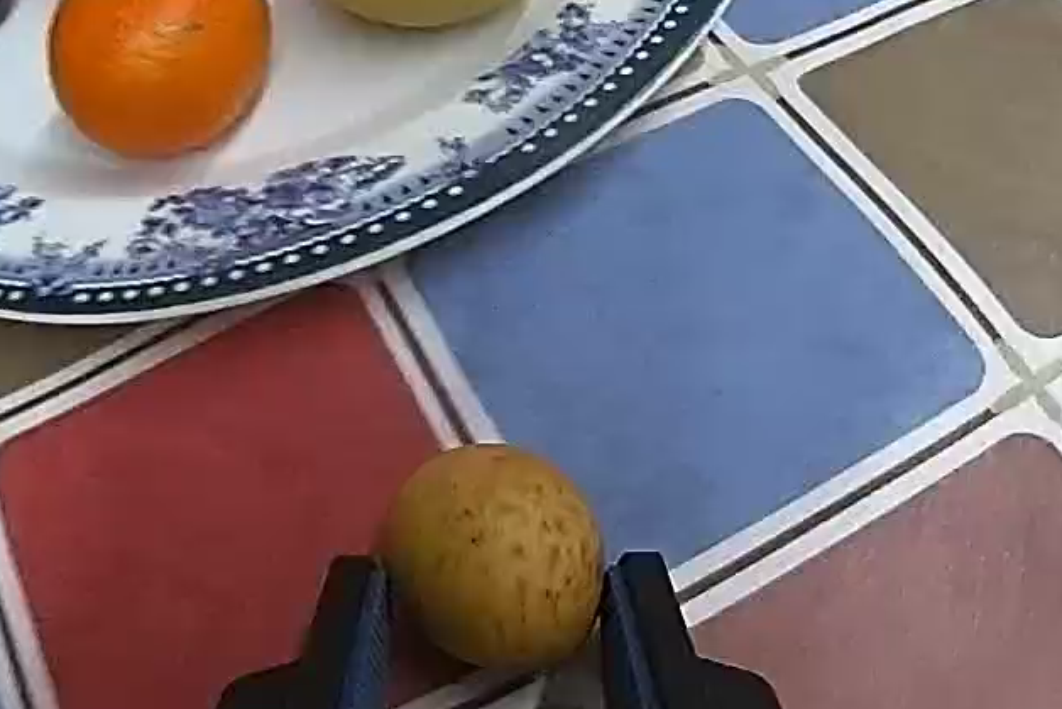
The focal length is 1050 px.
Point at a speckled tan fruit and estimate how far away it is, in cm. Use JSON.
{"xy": [492, 542], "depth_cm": 11.2}
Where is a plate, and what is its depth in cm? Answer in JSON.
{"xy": [379, 137], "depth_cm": 16.9}
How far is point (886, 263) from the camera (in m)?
0.155
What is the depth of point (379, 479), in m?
0.146
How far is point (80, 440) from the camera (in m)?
0.156
